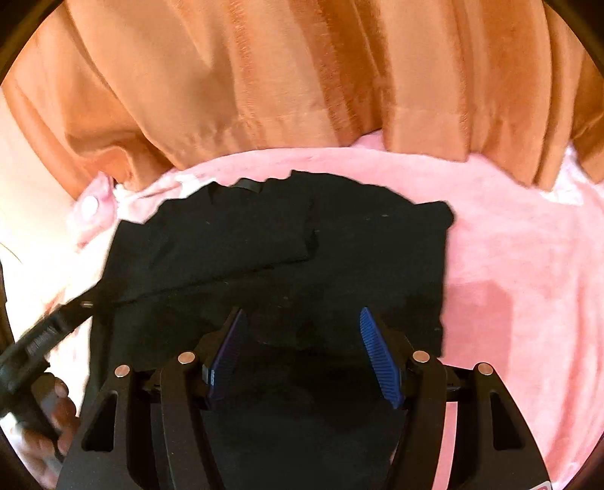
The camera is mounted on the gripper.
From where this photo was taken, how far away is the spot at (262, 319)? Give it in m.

Around 0.20 meters

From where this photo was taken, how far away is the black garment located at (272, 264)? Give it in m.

Around 0.22 meters

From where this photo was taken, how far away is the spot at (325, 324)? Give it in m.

Around 0.18 meters

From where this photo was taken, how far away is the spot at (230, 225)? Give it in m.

Around 0.27 meters

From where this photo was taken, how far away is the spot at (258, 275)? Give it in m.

Around 0.22 meters

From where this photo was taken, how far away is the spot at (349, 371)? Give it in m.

Around 0.16 meters

